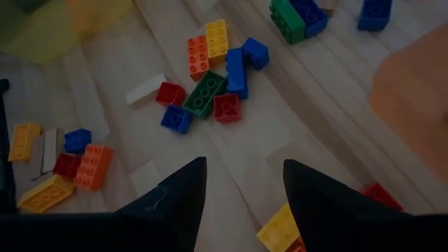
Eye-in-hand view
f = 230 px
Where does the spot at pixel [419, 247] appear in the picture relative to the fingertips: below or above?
below
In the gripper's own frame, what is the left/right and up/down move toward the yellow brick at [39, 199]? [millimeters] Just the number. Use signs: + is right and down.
-285, 160
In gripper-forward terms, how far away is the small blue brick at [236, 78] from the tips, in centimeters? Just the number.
20.4
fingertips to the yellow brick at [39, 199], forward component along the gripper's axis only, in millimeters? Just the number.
176
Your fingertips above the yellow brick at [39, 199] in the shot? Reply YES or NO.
YES
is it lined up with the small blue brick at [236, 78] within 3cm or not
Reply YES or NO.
YES
